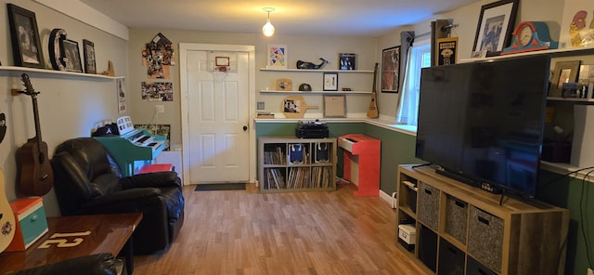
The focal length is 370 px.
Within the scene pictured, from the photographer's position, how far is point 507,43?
283cm

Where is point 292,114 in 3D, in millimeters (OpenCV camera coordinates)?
(-60, -328, 5395)

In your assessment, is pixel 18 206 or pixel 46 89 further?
pixel 46 89

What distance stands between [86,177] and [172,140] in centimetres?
232

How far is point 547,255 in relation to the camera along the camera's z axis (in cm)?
214

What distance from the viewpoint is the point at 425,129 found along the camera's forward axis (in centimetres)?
315

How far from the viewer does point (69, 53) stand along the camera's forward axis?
317 cm

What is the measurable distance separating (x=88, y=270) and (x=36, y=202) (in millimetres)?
1079

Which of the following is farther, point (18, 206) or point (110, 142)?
point (110, 142)

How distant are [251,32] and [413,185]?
3.11 m

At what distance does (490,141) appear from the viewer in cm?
238

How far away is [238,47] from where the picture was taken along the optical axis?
17.0 feet

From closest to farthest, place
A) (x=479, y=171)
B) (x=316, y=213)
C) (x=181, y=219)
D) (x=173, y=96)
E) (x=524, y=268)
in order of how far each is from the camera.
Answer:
(x=524, y=268) → (x=479, y=171) → (x=181, y=219) → (x=316, y=213) → (x=173, y=96)

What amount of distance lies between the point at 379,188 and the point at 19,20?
403cm

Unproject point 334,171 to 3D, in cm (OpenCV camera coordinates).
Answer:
(51, 46, 509)

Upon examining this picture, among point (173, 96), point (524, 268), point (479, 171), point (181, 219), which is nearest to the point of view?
point (524, 268)

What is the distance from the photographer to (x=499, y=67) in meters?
2.31

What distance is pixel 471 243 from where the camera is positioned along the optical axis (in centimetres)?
237

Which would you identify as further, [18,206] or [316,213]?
[316,213]

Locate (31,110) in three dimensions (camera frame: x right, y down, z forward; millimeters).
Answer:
(-1915, -197, 2691)

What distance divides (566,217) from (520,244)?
1.08ft

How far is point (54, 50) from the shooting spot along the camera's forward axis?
2.92 metres

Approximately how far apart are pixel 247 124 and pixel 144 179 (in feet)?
6.64
